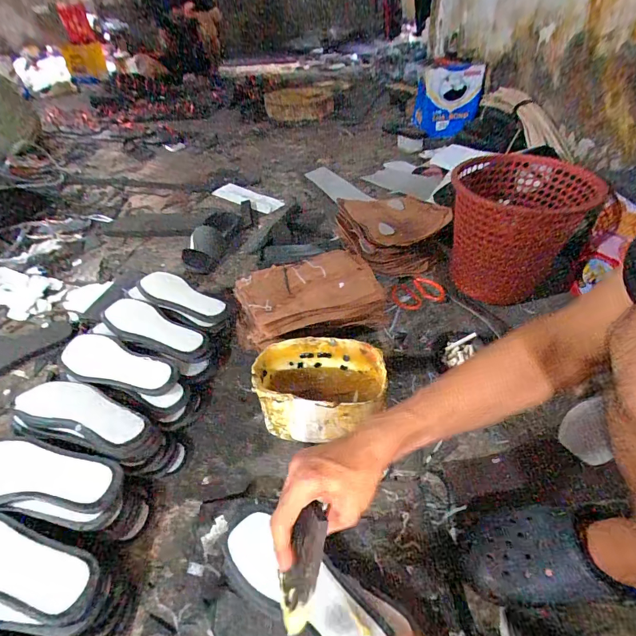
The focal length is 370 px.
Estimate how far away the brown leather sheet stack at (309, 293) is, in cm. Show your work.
Edge pixels: (236, 326), (386, 292)
Real size ≈ 32.3 cm
Apparent size = sqrt((386 - 236)^2 + (326 - 292)^2) = 154 px
Distance from the camera = focal length * real size / apparent size = 370 * 32.3 / 154 = 77.6 cm
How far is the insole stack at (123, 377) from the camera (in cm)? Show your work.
Edge pixels: (67, 345), (198, 412)
Real size ≈ 24.9 cm
Apparent size = sqrt((198 - 67)^2 + (412 - 345)^2) = 147 px
Distance from the camera = focal length * real size / apparent size = 370 * 24.9 / 147 = 62.7 cm
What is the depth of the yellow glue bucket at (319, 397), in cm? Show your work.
Edge pixels: (251, 388), (387, 388)
Real size ≈ 21.9 cm
Apparent size = 387 - 251 = 136 px
Distance from the camera = focal length * real size / apparent size = 370 * 21.9 / 136 = 59.6 cm
